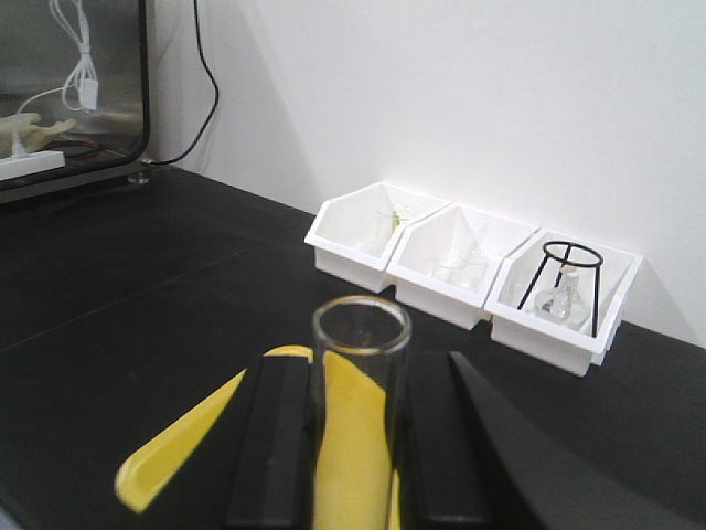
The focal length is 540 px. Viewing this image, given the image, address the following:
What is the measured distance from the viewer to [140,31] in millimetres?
1088

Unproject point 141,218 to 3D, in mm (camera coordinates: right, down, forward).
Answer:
(-404, -56, 1047)

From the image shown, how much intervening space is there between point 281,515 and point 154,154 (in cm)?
128.5

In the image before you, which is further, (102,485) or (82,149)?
(82,149)

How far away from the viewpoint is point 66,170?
1052mm

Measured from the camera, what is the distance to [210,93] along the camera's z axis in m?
1.221

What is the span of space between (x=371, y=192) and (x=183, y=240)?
13.71 inches

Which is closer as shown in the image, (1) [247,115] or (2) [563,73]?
(2) [563,73]

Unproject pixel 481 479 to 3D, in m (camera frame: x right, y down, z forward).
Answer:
(0.019, 0.034, 0.079)

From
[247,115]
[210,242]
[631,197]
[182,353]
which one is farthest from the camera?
[247,115]

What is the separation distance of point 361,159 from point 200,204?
1.176 feet

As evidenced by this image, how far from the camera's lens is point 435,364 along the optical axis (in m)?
0.110

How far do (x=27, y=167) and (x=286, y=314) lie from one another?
0.603 meters

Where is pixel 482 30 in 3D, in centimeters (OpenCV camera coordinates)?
(20.6, -34.2, 86.1)

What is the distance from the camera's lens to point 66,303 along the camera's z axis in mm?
750

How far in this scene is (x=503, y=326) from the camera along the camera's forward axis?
0.744 meters

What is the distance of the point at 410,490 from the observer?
0.080 metres

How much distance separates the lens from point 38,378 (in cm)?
60.5

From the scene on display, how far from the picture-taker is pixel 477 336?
0.772 meters

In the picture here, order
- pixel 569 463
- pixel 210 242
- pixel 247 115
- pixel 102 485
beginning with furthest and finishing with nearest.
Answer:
pixel 247 115 > pixel 210 242 > pixel 102 485 > pixel 569 463

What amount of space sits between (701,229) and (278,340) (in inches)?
23.98
